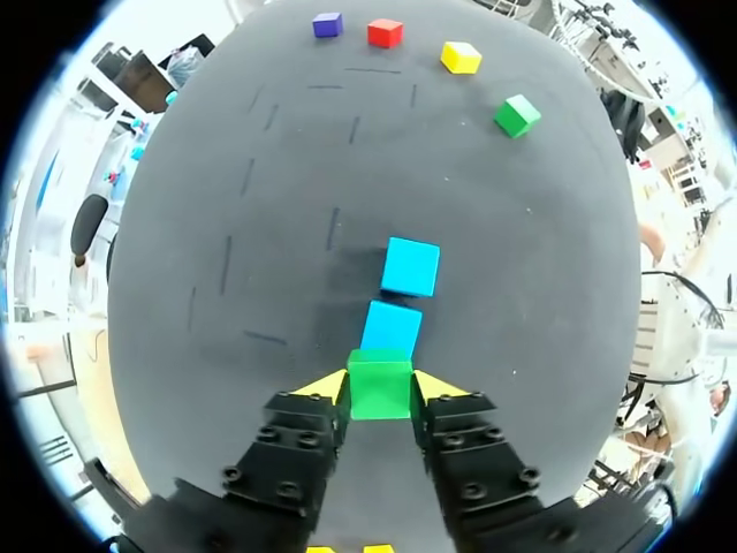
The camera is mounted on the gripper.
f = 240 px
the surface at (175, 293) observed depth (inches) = 6
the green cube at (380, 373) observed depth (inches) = 4
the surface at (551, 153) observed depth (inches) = 7
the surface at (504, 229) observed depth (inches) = 7
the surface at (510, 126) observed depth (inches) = 7
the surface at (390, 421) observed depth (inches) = 6
